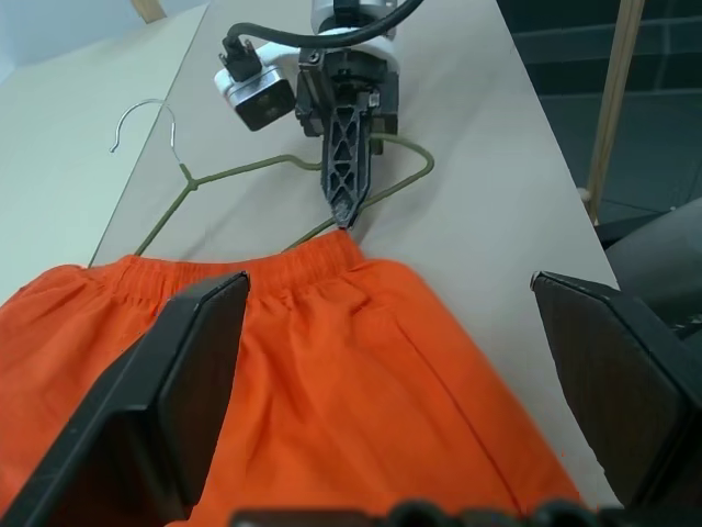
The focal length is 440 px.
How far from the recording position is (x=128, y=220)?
0.38 m

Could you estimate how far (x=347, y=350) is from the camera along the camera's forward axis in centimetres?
22.8

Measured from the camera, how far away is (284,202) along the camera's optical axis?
1.089 feet

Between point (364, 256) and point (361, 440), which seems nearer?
point (361, 440)

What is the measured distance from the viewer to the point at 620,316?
2.89 inches

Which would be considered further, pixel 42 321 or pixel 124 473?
pixel 42 321

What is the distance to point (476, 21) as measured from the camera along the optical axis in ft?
1.33

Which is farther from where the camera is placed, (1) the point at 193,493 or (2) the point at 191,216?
(2) the point at 191,216

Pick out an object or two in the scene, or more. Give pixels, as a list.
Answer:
- wire hanger (251,168)

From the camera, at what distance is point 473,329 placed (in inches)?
9.72

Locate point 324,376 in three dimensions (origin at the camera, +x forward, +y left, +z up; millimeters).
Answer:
(223, 14, -60)

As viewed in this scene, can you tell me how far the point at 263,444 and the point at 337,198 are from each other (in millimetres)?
150

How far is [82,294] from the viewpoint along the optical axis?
0.949 feet

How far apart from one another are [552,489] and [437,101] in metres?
0.29

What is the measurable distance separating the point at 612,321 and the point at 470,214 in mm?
222

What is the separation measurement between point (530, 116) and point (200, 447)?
0.33 m

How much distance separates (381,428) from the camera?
0.666 ft

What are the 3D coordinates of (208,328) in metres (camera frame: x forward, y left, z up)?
(0.076, 0.025, -0.012)
